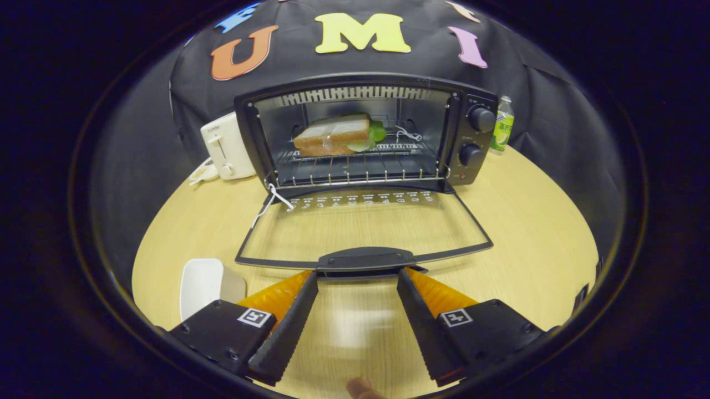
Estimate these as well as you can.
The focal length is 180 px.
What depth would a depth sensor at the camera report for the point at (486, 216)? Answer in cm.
22.8
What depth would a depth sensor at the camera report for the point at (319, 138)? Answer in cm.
23.4
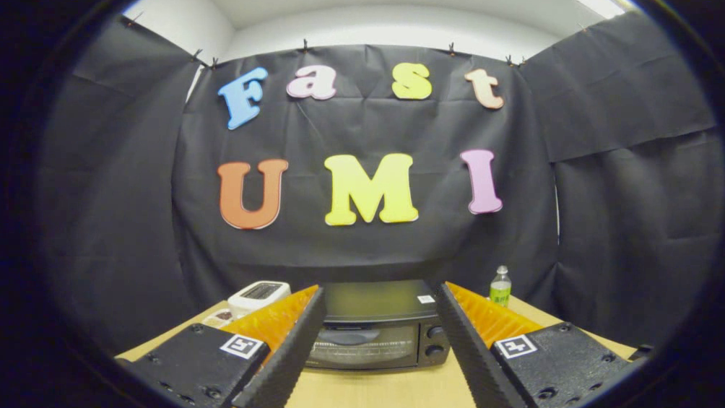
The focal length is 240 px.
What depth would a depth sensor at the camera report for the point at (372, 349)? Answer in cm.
35.6
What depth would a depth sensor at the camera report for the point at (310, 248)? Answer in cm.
84.5
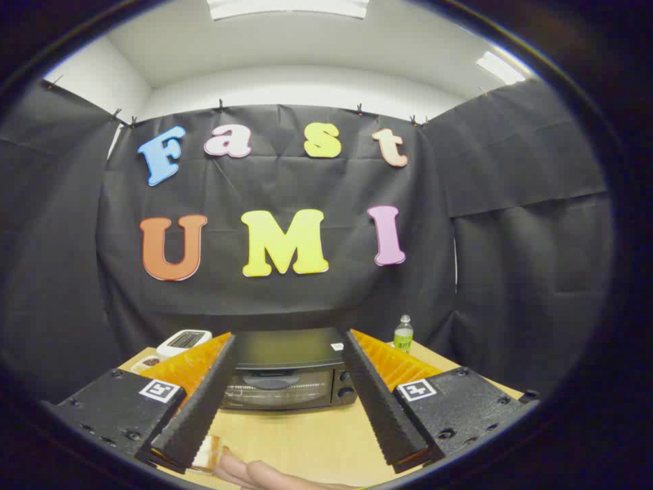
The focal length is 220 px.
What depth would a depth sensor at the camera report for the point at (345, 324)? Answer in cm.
88.8
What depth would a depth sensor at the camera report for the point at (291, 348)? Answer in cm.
45.7
